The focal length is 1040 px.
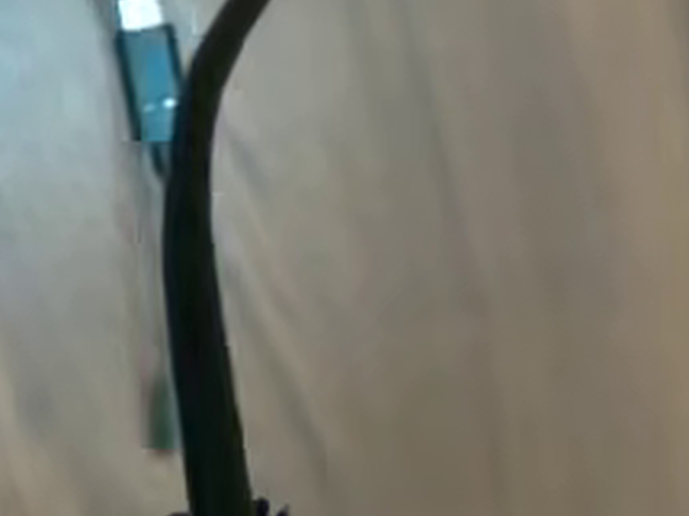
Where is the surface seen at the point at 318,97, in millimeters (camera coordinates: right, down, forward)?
(-12, -67, 435)

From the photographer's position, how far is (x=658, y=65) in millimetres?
537

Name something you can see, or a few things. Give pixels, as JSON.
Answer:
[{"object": "black cable", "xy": [193, 270]}]

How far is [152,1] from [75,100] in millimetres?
47

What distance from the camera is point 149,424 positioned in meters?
0.436

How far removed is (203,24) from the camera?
1.301 feet

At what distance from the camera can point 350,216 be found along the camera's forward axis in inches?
18.14

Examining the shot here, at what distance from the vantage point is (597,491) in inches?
23.80

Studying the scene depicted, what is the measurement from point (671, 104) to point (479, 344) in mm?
161

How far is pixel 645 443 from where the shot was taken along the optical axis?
2.019 ft

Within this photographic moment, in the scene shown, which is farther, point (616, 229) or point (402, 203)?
point (616, 229)

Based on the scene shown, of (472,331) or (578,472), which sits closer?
(472,331)

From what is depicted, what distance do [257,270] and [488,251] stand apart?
0.411ft

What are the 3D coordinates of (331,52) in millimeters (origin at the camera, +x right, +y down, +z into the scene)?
(-6, -86, 432)

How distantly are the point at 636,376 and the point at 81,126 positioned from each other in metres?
0.352

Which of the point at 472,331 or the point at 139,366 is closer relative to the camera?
the point at 139,366

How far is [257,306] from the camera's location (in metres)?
0.447

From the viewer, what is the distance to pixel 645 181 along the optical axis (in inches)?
21.87
